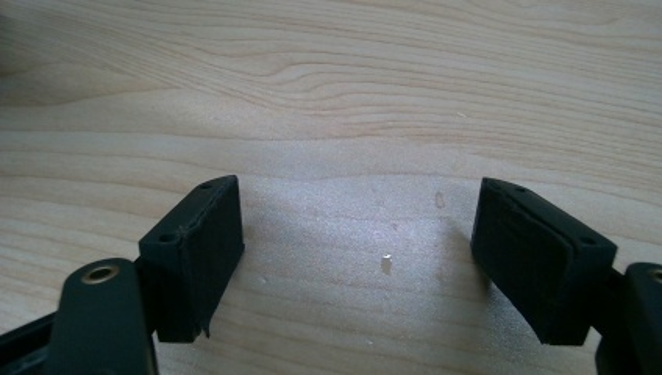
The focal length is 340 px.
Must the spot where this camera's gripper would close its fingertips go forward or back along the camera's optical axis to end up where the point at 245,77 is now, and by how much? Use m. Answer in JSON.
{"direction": "forward", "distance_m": 0.024}

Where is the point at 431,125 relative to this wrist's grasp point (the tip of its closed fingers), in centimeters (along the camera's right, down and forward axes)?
(2.9, -2.9, 1.4)

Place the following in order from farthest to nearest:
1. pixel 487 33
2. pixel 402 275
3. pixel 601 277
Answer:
pixel 487 33, pixel 402 275, pixel 601 277

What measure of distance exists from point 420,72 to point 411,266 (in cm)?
8.1

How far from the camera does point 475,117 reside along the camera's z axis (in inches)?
5.05

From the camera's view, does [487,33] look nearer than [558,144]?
No

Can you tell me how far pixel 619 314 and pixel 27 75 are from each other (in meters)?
0.200

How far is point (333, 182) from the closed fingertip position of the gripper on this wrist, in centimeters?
1.2

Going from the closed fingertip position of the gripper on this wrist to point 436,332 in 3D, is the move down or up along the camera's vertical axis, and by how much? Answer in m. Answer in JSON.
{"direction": "down", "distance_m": 0.033}

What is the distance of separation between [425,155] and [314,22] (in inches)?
3.24

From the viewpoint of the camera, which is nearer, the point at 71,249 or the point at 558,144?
the point at 71,249

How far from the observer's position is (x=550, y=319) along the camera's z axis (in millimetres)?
64

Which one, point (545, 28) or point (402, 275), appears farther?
point (545, 28)

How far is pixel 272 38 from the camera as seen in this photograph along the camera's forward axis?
5.82 inches

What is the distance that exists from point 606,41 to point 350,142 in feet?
0.421

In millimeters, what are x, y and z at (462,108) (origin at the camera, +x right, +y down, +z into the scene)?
(51, -30, 131)

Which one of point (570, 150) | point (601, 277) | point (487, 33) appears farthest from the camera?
point (487, 33)

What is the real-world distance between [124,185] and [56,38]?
0.088 metres

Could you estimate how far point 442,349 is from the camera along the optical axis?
0.091 m

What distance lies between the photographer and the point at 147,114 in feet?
0.418

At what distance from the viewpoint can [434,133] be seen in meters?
0.125

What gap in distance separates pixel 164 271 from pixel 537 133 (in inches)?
5.10

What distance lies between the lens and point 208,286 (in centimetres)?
7.1

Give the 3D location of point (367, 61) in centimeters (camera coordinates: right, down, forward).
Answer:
(1.6, -5.2, 14.2)

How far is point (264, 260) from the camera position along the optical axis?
102 mm

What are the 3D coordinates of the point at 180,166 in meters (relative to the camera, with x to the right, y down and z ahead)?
(-0.052, -0.007, 0.117)

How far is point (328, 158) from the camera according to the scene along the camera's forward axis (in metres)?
0.119
